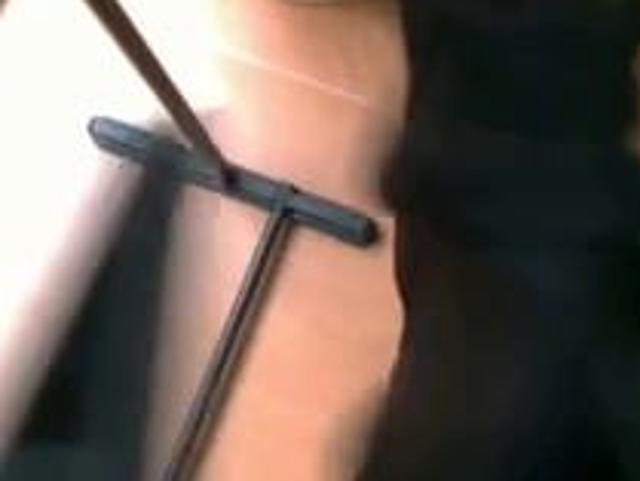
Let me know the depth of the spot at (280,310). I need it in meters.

The depth of the spot at (280,310) is 1.27m.

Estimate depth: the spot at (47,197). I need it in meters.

Looking through the camera, the spot at (47,197) is about 1.32m away.

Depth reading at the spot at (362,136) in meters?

The distance from the camera to the spot at (362,136) is 1.31m.

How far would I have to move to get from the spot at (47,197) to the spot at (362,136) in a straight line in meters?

Between the spot at (47,197) and the spot at (362,136), the distance is 0.43m.

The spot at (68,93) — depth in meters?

The distance from the camera to the spot at (68,93) is 1.35m.

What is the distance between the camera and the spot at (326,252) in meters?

The picture puts the spot at (326,252) at a depth of 1.29m.

